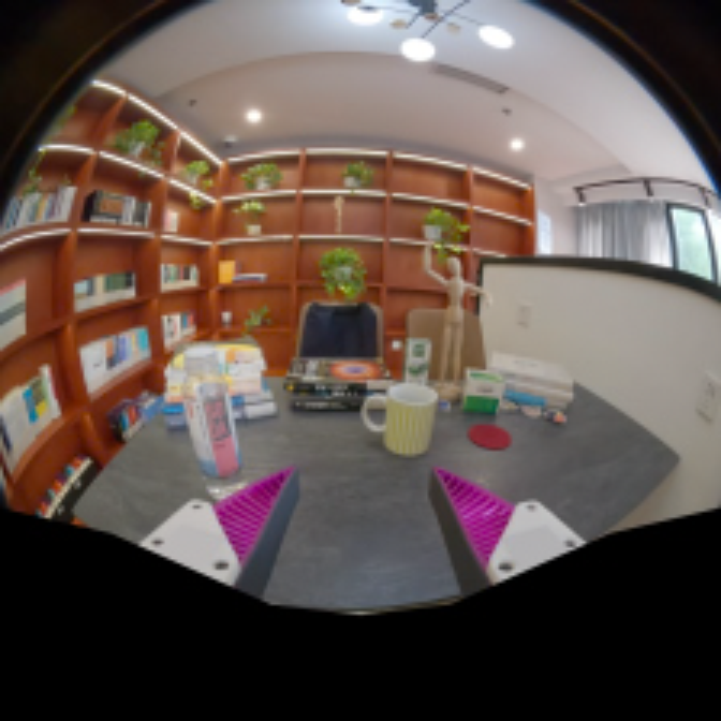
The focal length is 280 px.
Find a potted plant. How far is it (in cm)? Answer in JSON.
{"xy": [342, 271], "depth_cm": 238.8}
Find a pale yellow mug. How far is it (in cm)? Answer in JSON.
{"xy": [410, 410], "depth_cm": 40.3}
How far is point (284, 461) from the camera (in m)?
0.396
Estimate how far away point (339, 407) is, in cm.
57.0
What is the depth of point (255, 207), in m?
2.159
